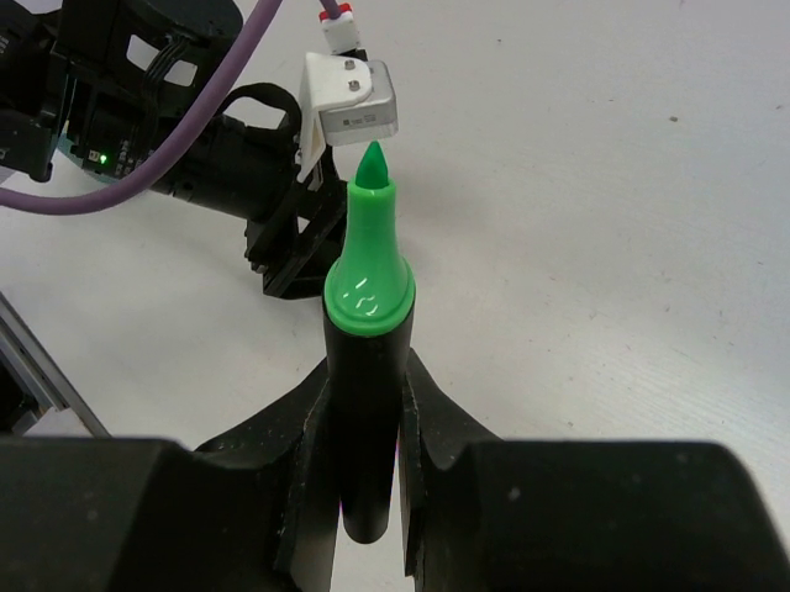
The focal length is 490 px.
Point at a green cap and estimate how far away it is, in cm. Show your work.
Pixel: (368, 289)
Edges: (359, 334), (394, 184)
Apparent size = √((394 − 359)² + (334 − 184)²) = 154 px
True size ≈ 2.6 cm
Distance from the camera = focal length × true size ÷ apparent size = 490 × 2.6 ÷ 154 = 8.3 cm
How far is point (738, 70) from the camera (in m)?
0.401
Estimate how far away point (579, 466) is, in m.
0.033
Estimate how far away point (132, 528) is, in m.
0.031
